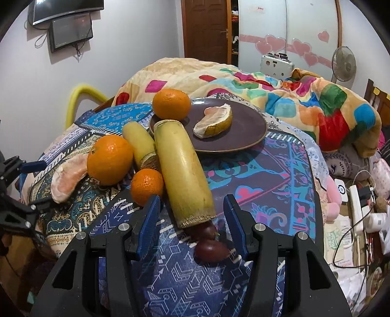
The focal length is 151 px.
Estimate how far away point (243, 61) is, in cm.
156.1
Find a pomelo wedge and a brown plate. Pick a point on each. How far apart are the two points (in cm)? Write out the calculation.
Pomelo wedge: pixel (214, 122), depth ≈ 21.5 cm
Brown plate: pixel (248, 137), depth ≈ 21.1 cm
Offset in the image plane ≈ 5.5 cm
Depth offset = 21.5 - 21.1 = 0.4 cm
Total distance = √(offset in the image plane² + depth offset²) = √(5.5² + 0.4²) = 5.5 cm
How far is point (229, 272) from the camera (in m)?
0.095
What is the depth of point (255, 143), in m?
0.179
